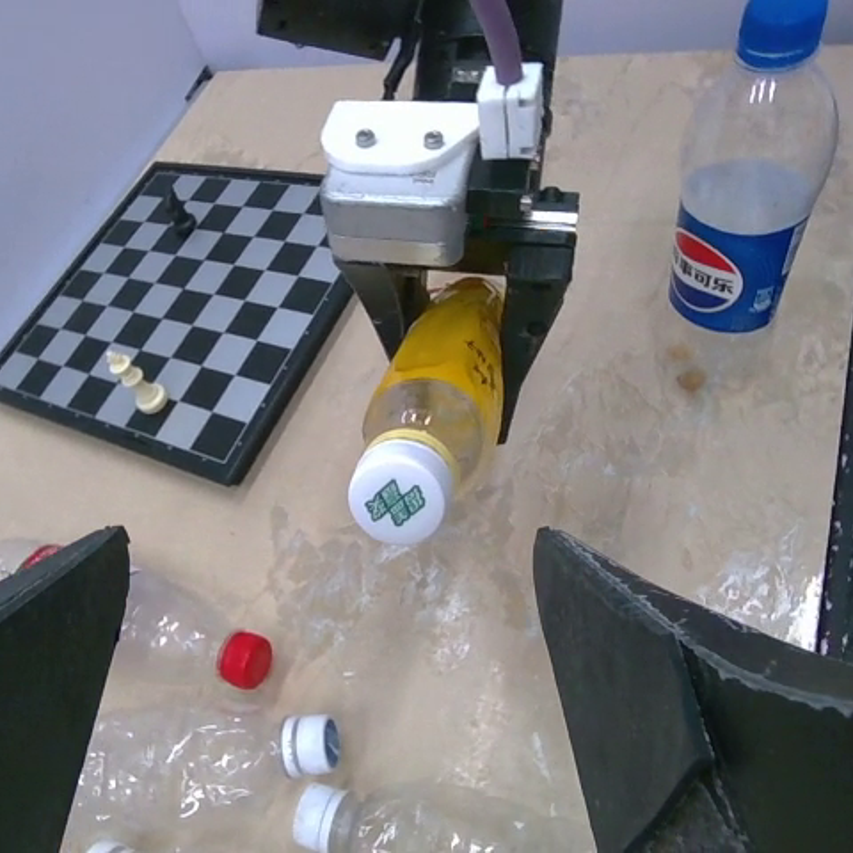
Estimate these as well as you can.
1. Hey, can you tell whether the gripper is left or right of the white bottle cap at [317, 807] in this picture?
Right
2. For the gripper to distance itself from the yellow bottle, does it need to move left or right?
Left
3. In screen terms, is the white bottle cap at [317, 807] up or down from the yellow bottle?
Down
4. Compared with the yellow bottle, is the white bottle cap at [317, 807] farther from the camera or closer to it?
Farther
